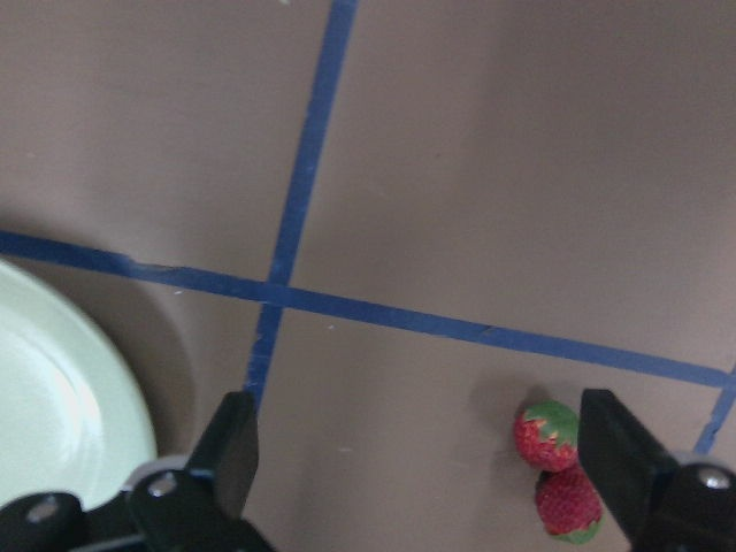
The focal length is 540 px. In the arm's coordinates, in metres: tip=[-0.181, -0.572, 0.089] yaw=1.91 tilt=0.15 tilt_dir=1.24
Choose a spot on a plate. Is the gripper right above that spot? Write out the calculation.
Plate: pixel (75, 422)
Going straight down, the gripper lands at: (383, 303)
Error right in the picture ≈ -0.139 m
Error up in the picture ≈ -0.045 m
Picture right, in the arm's axes = (cos(yaw), sin(yaw)) = (cos(1.91), sin(1.91)) = (-0.333, 0.943)
Picture up, in the arm's axes = (-sin(yaw), cos(yaw)) = (-0.943, -0.333)
Move = error right × picture right + error up × picture up = -0.139 × (-0.333, 0.943) + (-0.045) × (-0.943, -0.333) = (0.089, -0.116) m
Goal = tip + move = (-0.181, -0.572) + (0.089, -0.116) = (-0.092, -0.688) m
Distance to move = √(0.089² + (-0.116)²) = 0.146 m
Lined up (within 0.02 m)? 0.146 ≥ 0.02, so no
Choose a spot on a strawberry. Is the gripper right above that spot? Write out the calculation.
Strawberry: pixel (545, 430)
Going straight down, the gripper lands at: (383, 303)
Error right in the picture ≈ 0.072 m
Error up in the picture ≈ -0.059 m
Picture right, in the arm's axes = (cos(yaw), sin(yaw)) = (cos(1.91), sin(1.91)) = (-0.333, 0.943)
Picture up, in the arm's axes = (-sin(yaw), cos(yaw)) = (-0.943, -0.333)
Move = error right × picture right + error up × picture up = 0.072 × (-0.333, 0.943) + (-0.059) × (-0.943, -0.333) = (0.032, 0.088) m
Goal = tip + move = (-0.181, -0.572) + (0.032, 0.088) = (-0.149, -0.484) m
Distance to move = √(0.032² + 0.088²) = 0.094 m
Lined up (within 0.02 m)? 0.094 ≥ 0.02, so no
